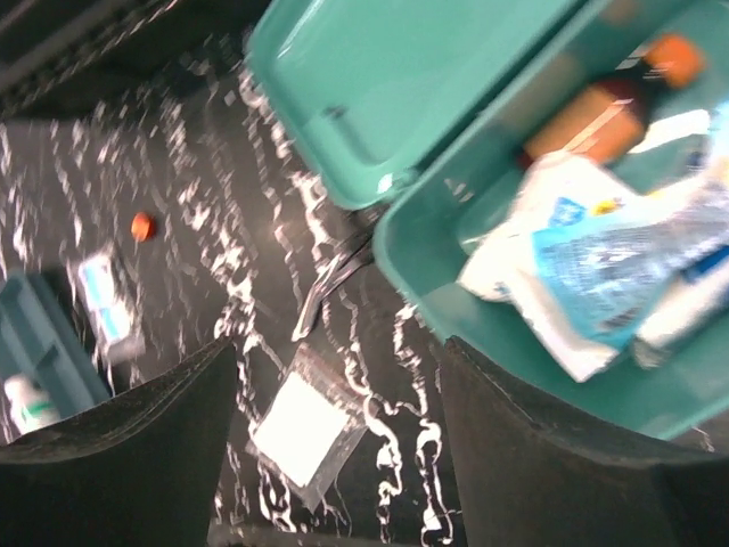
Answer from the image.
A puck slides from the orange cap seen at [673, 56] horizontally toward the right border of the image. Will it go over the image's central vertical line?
no

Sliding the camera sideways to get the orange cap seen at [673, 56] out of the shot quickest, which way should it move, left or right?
left

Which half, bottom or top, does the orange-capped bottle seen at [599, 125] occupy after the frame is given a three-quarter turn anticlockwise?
bottom

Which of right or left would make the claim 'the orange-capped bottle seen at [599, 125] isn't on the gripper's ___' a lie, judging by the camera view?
right

